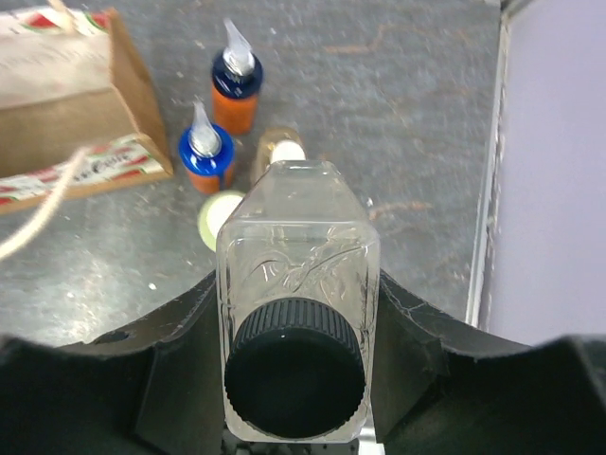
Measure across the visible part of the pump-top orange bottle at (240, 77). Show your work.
Real size ≈ 5.2 cm
Edge pixels: (212, 77), (262, 77)
Apparent size = 262 - 212 = 50 px
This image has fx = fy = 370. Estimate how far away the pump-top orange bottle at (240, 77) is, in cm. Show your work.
Depth = focal length · real size / apparent size = 370 · 5.2 / 50 = 38.5 cm
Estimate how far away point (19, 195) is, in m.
0.391
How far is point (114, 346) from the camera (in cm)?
6.7
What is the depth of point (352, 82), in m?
0.560
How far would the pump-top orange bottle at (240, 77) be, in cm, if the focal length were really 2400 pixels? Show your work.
Depth = focal length · real size / apparent size = 2400 · 5.2 / 50 = 249.6 cm
